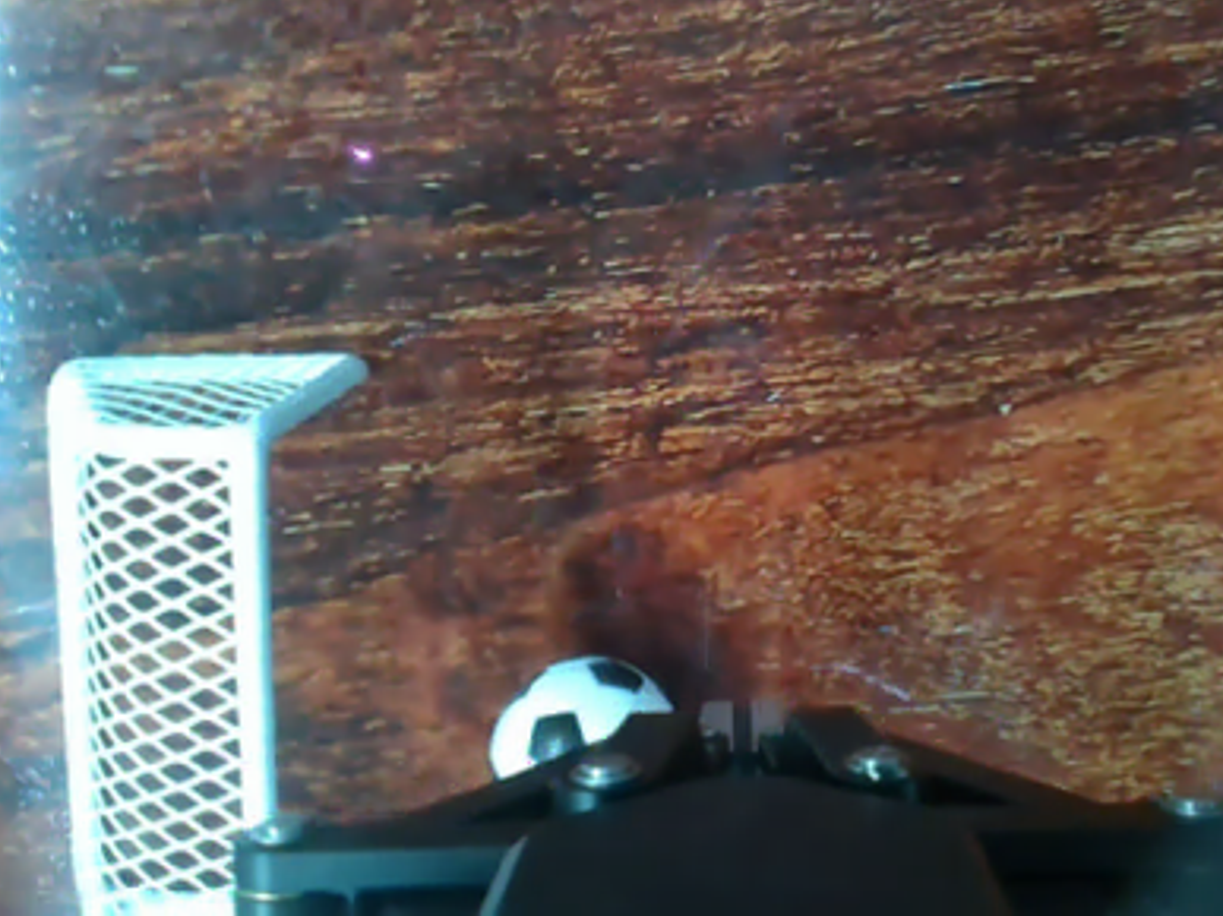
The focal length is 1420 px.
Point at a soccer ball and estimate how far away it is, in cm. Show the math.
Position in the image: (592, 690)
Endpoints: (494, 735), (644, 676)
Size in pixels = sqrt((644 - 494)^2 + (735 - 676)^2) = 161 px
Real size ≈ 2.9 cm
Distance from the camera = focal length * real size / size in pixels = 1420 * 2.9 / 161 = 25.6 cm
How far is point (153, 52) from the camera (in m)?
0.269
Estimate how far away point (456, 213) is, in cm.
27.3
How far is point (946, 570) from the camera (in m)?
0.282
